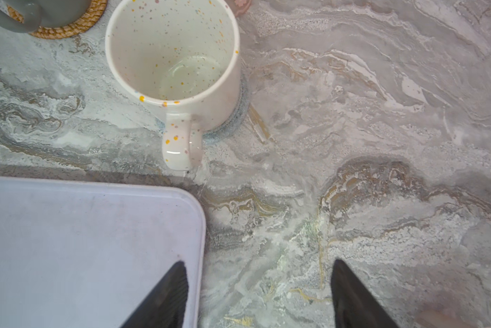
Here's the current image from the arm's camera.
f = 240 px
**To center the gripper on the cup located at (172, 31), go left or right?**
left

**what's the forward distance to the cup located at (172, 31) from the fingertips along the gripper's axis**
about 0.168 meters

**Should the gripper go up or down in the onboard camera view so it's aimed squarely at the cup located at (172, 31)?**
up

